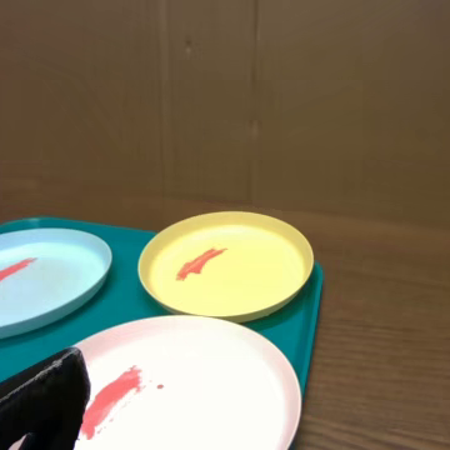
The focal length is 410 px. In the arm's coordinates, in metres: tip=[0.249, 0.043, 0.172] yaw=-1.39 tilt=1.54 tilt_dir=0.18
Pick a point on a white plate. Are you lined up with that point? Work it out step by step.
White plate: at (189, 383)
Going straight down, the gripper lands: below the image
Gap right in the image ≈ -0.060 m
Gap up in the image ≈ 0.150 m
Image right, in the arm's axes = (cos(yaw), sin(yaw)) = (cos(-1.39), sin(-1.39)) = (0.180, -0.984)
Image up, in the arm's axes = (-sin(yaw), cos(yaw)) = (0.984, 0.180)
Move = gap right × image right + gap up × image up = -0.060 × (0.180, -0.984) + 0.150 × (0.984, 0.180) = (0.137, 0.086) m
Goal = tip + move = (0.249, 0.043) + (0.137, 0.086) = (0.386, 0.129) m
Distance to move = √(0.137² + 0.086²) = 0.162 m
Lined up (within 0.02 m)? 0.162 ≥ 0.02, so no
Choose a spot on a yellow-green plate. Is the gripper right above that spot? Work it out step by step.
Yellow-green plate: at (226, 264)
Going straight down, the gripper lands: below the image
Gap right in the image ≈ -0.052 m
Gap up in the image ≈ 0.318 m
Image right, in the arm's axes = (cos(yaw), sin(yaw)) = (cos(-1.39), sin(-1.39)) = (0.180, -0.984)
Image up, in the arm's axes = (-sin(yaw), cos(yaw)) = (0.984, 0.180)
Move = gap right × image right + gap up × image up = -0.052 × (0.180, -0.984) + 0.318 × (0.984, 0.180) = (0.304, 0.108) m
Goal = tip + move = (0.249, 0.043) + (0.304, 0.108) = (0.553, 0.151) m
Distance to move = √(0.304² + 0.108²) = 0.323 m
Lined up (within 0.02 m)? 0.323 ≥ 0.02, so no
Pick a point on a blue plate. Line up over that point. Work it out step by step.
Blue plate: at (1, 281)
Going straight down, the gripper lands: below the image
Gap right in the image ≈ -0.282 m
Gap up in the image ≈ 0.277 m
Image right, in the arm's axes = (cos(yaw), sin(yaw)) = (cos(-1.39), sin(-1.39)) = (0.180, -0.984)
Image up, in the arm's axes = (-sin(yaw), cos(yaw)) = (0.984, 0.180)
Move = gap right × image right + gap up × image up = -0.282 × (0.180, -0.984) + 0.277 × (0.984, 0.180) = (0.222, 0.327) m
Goal = tip + move = (0.249, 0.043) + (0.222, 0.327) = (0.471, 0.370) m
Distance to move = √(0.222² + 0.327²) = 0.395 m
Lined up before the move (within 0.02 m)? 0.395 ≥ 0.02, so no
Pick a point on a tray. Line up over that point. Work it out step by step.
Tray: at (308, 328)
Going straight down, the gripper lands: below the image
Gap right in the image ≈ 0.035 m
Gap up in the image ≈ 0.224 m
Image right, in the arm's axes = (cos(yaw), sin(yaw)) = (cos(-1.39), sin(-1.39)) = (0.180, -0.984)
Image up, in the arm's axes = (-sin(yaw), cos(yaw)) = (0.984, 0.180)
Move = gap right × image right + gap up × image up = 0.035 × (0.180, -0.984) + 0.224 × (0.984, 0.180) = (0.227, 0.006) m
Goal = tip + move = (0.249, 0.043) + (0.227, 0.006) = (0.476, 0.049) m
Distance to move = √(0.227² + 0.006²) = 0.227 m
Lined up before the move (within 0.02 m)? 0.227 ≥ 0.02, so no
